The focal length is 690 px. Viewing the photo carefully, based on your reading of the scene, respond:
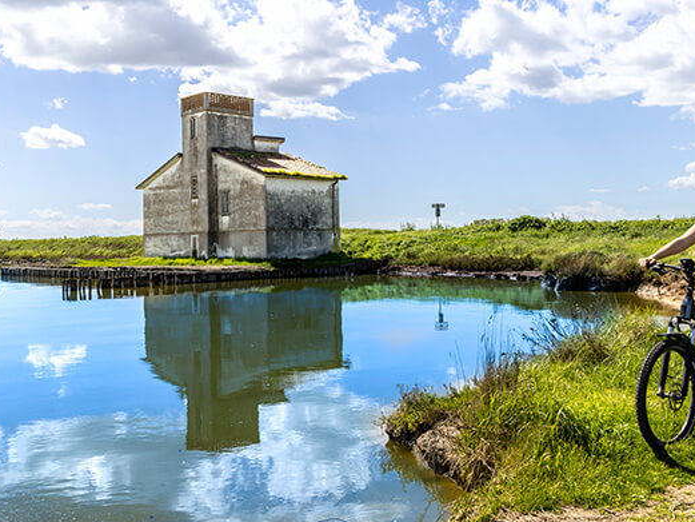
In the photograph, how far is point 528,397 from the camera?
650 centimetres

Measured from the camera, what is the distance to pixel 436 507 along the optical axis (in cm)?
595

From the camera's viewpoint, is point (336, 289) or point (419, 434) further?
point (336, 289)

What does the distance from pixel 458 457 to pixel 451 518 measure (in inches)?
54.5

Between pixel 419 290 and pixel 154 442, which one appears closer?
pixel 154 442

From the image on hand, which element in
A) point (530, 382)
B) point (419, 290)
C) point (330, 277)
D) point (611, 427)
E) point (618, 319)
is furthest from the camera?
point (330, 277)

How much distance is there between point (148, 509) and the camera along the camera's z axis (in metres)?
6.13

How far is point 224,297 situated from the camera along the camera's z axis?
26.2m

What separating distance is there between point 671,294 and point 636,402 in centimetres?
1861

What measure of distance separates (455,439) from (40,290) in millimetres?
32104

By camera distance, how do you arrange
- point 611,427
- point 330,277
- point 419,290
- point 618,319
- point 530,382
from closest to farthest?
point 611,427 < point 530,382 < point 618,319 < point 419,290 < point 330,277

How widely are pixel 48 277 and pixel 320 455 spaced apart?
136 ft

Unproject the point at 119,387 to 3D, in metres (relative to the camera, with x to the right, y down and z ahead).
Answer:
(-3.75, 2.08, 11.40)

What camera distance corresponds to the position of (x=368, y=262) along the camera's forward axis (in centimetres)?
3819

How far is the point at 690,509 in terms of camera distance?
14.2ft

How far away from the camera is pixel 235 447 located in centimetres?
794

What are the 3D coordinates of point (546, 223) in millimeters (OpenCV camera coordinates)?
(13091, -2473, 45524)

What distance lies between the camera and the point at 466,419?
22.5ft

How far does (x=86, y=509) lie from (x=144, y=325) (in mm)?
13772

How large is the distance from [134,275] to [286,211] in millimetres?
8399

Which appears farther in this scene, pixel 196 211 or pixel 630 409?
pixel 196 211

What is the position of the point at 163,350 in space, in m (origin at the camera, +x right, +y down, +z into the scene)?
(-3.97, 1.92, 14.93)

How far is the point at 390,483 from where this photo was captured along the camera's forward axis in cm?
654
